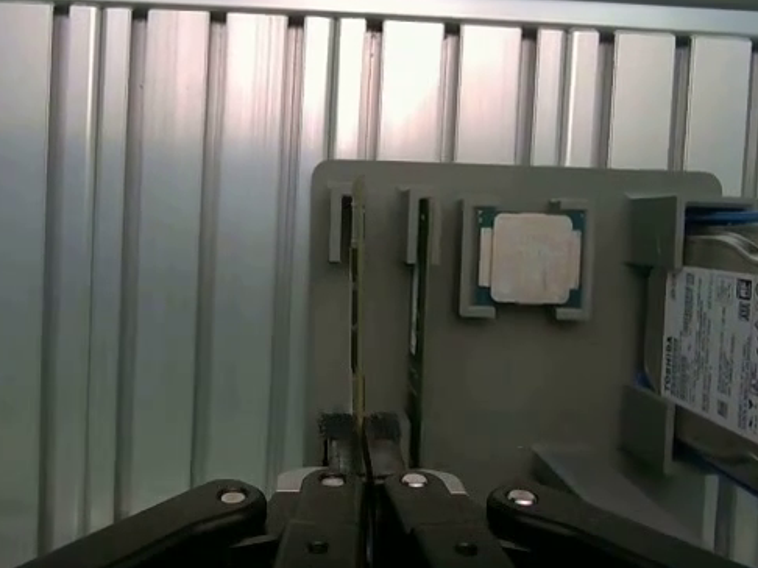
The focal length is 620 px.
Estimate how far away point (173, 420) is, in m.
0.32
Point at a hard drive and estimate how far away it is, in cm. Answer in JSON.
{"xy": [729, 361], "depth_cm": 24.0}
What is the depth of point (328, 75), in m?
0.31
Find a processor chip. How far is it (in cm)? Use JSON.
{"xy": [532, 259], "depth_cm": 29.3}
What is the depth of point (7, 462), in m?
0.32
